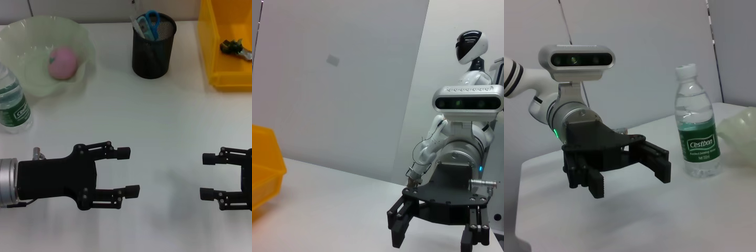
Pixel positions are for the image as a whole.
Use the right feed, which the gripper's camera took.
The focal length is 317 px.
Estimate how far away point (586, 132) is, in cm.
34.6
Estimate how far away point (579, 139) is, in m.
0.325
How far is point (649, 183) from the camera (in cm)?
54.2
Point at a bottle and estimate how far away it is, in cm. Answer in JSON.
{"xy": [697, 132], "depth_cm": 48.6}
